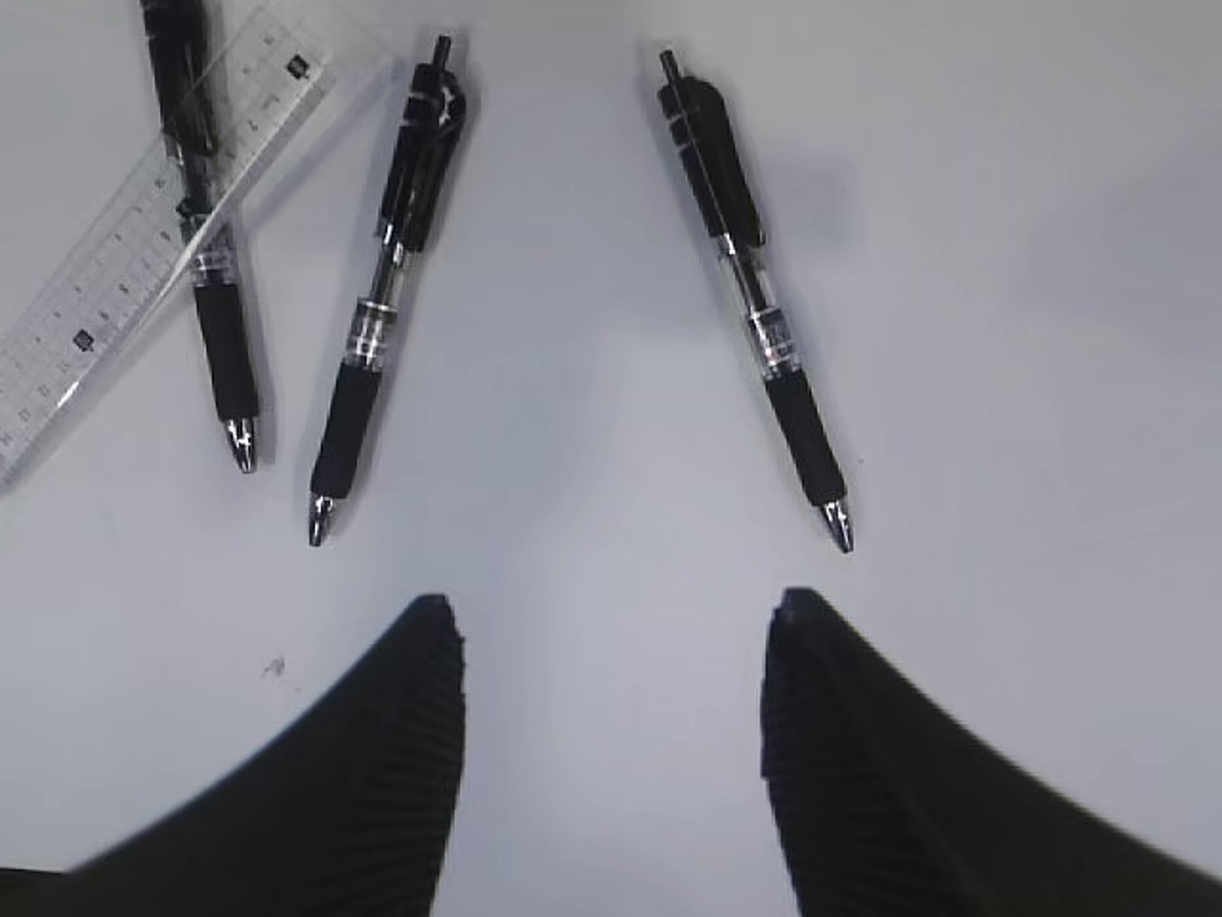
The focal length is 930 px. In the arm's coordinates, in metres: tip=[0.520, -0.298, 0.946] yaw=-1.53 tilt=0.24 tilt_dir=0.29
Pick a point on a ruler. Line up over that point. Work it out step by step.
Ruler: at (298, 52)
Spot straight below the gripper: (627, 405)
Gap right in the picture ~ -0.087 m
Gap up in the picture ~ 0.096 m
Picture right, in the arm's axes = (cos(yaw), sin(yaw)) = (cos(-1.53), sin(-1.53)) = (0.041, -0.999)
Picture up, in the arm's axes = (-sin(yaw), cos(yaw)) = (0.999, 0.041)
Move = gap right * picture right + gap up * picture up = -0.087 * (0.041, -0.999) + 0.096 * (0.999, 0.041) = (0.092, 0.091) m
Goal = tip + move = (0.520, -0.298) + (0.092, 0.091) = (0.612, -0.207) m
Length of the move = sqrt(0.092**2 + 0.091**2) = 0.129 m
Lined up before the move (within 0.02 m)? 0.129 >= 0.02, so no
